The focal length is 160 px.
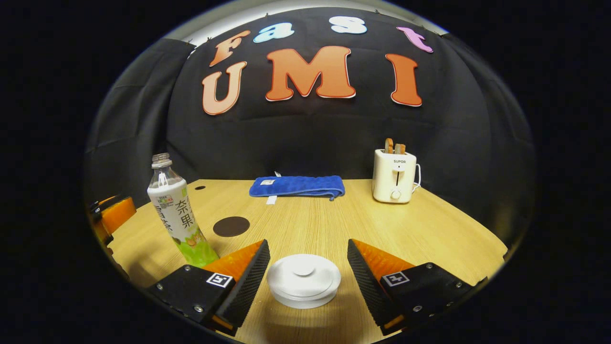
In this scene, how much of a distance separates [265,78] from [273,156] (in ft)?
1.417

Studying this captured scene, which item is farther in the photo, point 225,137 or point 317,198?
point 225,137

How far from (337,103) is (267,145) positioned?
37.9cm

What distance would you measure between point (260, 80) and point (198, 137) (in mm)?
472

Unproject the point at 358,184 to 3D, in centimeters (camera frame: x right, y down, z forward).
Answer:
(23.2, 3.7, 64.8)

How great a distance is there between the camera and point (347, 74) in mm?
514

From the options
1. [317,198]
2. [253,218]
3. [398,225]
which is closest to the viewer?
[398,225]

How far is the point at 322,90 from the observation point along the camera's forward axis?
0.560 m

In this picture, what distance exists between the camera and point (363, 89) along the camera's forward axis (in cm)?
53.5

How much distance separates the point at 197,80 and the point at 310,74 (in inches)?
25.01

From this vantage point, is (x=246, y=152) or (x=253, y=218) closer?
(x=253, y=218)

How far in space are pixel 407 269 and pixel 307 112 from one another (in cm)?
66.6

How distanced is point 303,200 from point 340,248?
0.874ft

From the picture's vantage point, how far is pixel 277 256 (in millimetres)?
236

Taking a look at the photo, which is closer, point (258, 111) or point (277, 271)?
point (277, 271)

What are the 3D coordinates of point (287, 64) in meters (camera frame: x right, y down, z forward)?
(-0.083, -0.576, 0.511)

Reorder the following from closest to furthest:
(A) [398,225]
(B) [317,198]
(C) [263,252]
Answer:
(C) [263,252]
(A) [398,225]
(B) [317,198]

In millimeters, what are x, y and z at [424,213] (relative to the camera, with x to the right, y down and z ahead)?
(348, 122, 342)

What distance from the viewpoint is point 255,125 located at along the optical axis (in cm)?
64.0

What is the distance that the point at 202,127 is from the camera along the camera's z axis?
0.643m

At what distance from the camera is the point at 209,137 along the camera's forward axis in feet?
2.182

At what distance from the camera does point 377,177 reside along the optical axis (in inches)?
18.25

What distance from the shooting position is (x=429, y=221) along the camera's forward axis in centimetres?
29.0
